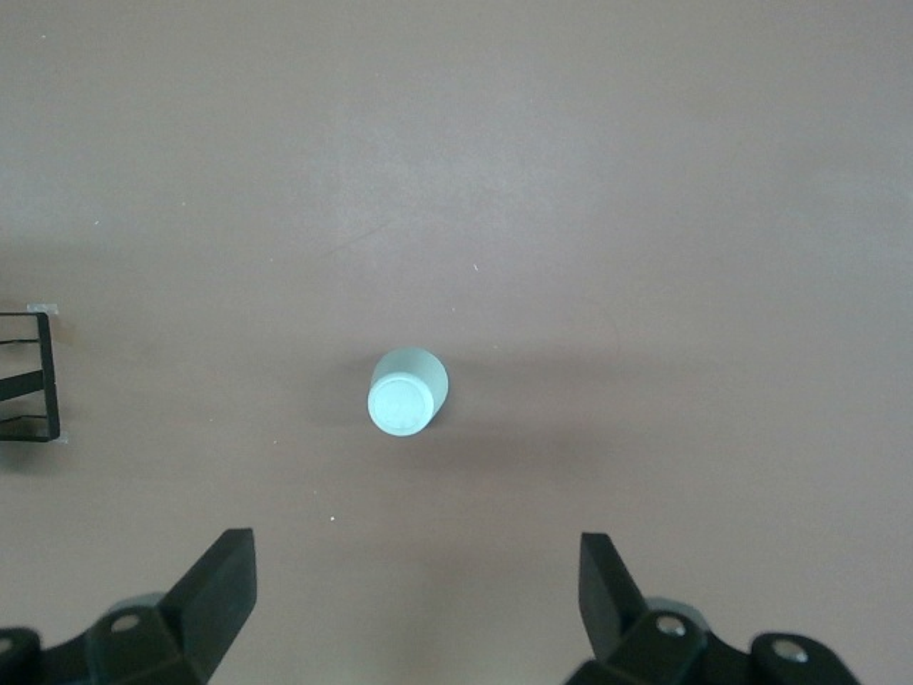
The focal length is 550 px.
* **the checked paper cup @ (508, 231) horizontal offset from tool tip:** No checked paper cup visible
* **mint cup position in the image:** (405, 394)
